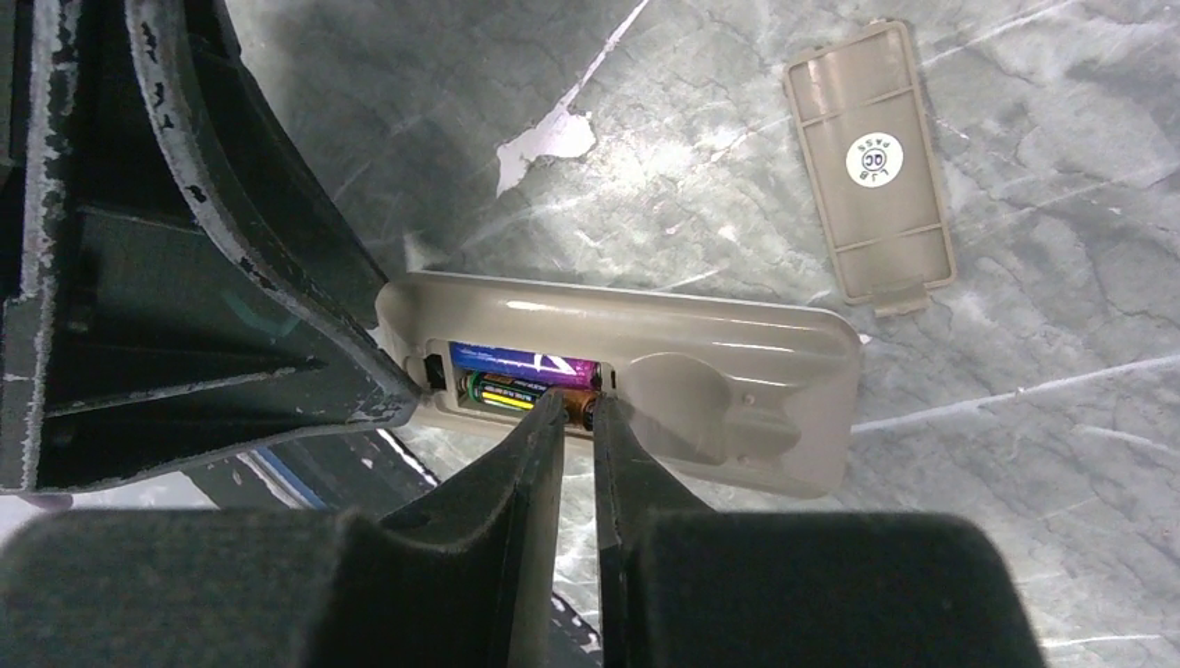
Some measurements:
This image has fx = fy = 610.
Taking the battery located at 567,372 as the reference point, is the small beige cover located at 853,91 to the right or to the left in the picture?
right
Given the battery located at 567,372, is the small beige cover located at 853,91 down or up from it in the picture?
up
